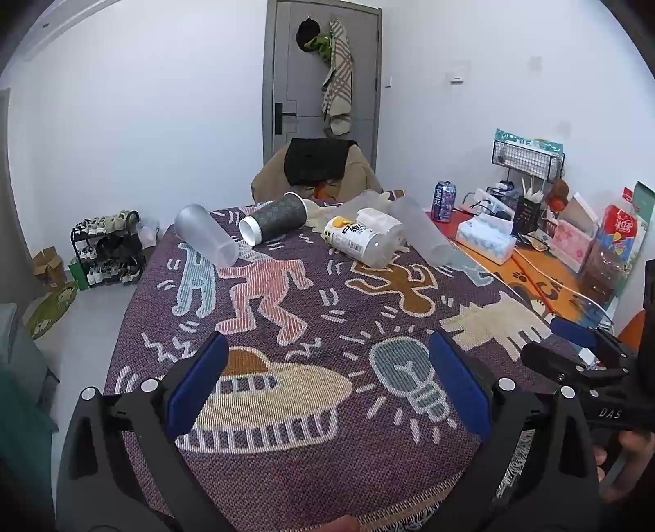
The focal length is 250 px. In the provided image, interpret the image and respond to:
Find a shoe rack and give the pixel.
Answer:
(107, 248)

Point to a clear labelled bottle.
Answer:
(360, 242)

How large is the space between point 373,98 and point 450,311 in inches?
74.98

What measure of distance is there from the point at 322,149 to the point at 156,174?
4.239ft

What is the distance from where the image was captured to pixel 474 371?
0.074m

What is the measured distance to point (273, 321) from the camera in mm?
335

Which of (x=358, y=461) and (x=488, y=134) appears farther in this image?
(x=488, y=134)

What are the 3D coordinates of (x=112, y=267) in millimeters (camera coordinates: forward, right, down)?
(1467, -1722, 42)

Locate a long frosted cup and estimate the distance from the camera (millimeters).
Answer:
(422, 236), 480 millimeters

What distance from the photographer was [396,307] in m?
0.368

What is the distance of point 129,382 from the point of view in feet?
0.658

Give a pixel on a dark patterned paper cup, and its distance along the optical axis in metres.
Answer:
(275, 223), 0.508 metres

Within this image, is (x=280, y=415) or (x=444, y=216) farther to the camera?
(x=444, y=216)

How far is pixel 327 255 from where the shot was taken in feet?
1.622

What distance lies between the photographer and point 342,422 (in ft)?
0.708

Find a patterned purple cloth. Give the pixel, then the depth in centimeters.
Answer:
(287,463), 17.4 centimeters

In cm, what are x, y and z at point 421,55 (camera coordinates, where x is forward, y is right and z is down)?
(109.9, 58.9, -129.4)

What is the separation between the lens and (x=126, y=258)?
1484 mm

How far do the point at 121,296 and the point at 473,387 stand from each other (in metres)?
2.044

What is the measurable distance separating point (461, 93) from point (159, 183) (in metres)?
2.028

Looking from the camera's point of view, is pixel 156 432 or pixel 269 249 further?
pixel 269 249

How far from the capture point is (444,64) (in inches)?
38.29
